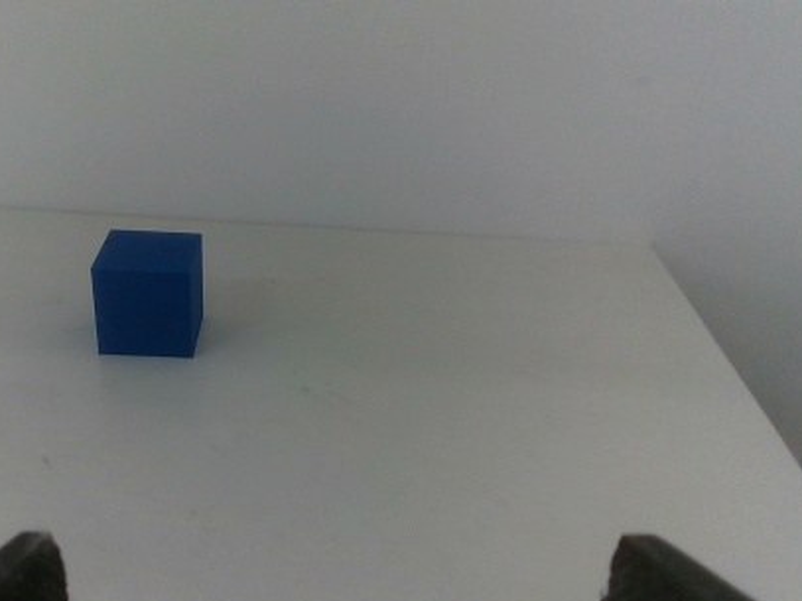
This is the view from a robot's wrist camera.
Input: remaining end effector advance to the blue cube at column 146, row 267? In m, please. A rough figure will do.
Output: 0.33m.
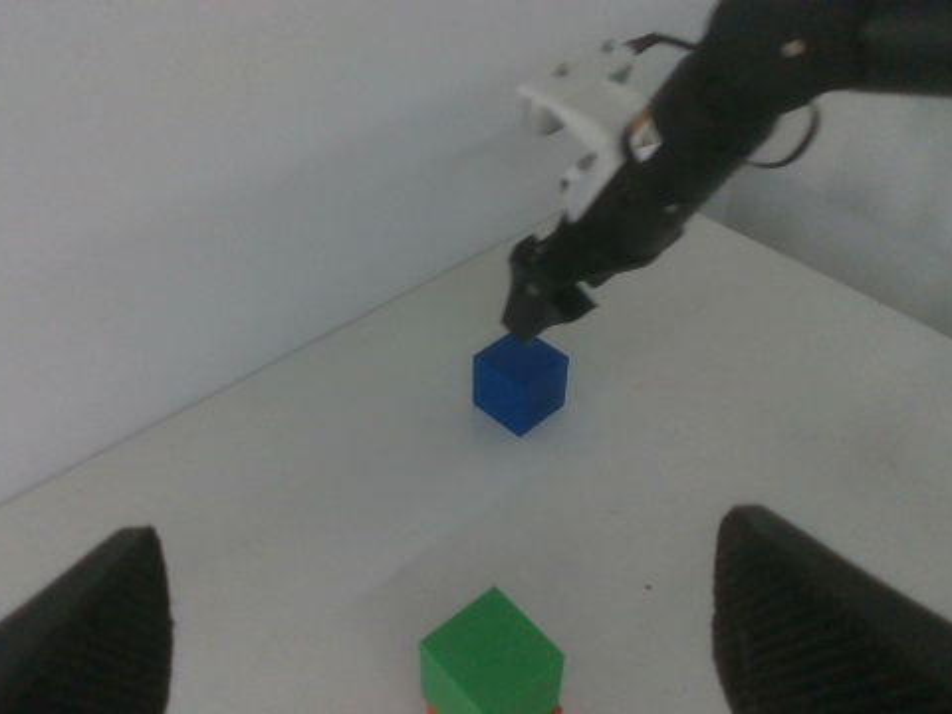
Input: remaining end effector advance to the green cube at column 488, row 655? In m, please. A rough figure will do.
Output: 0.25m.
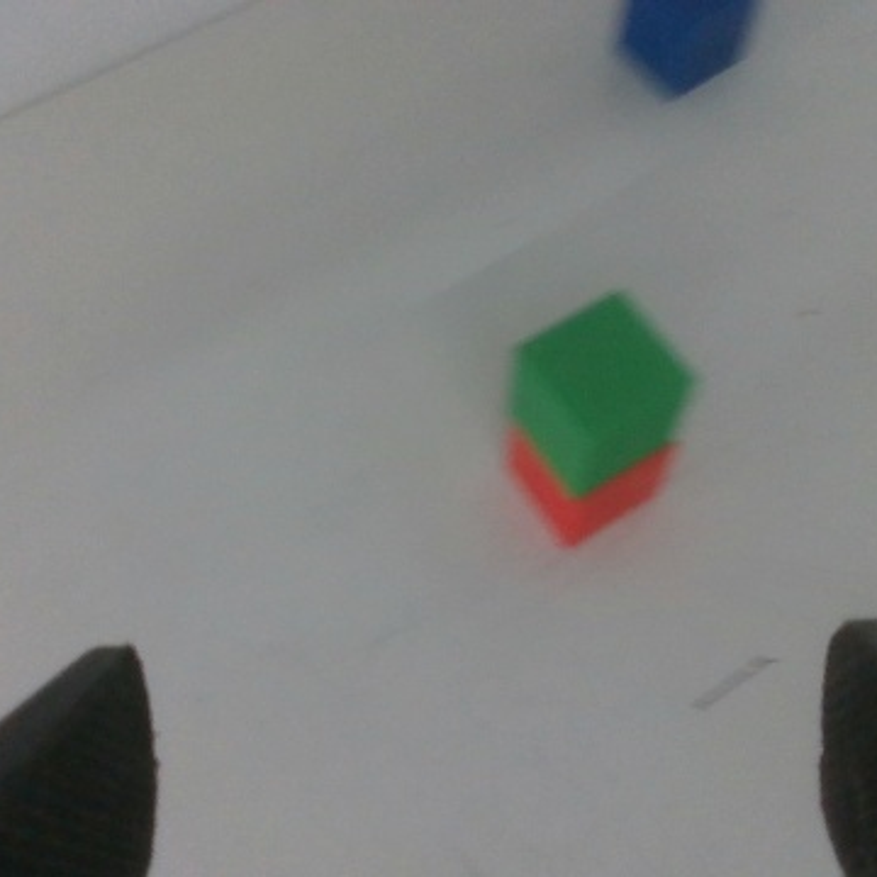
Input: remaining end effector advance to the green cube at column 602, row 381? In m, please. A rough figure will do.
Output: 0.28m.
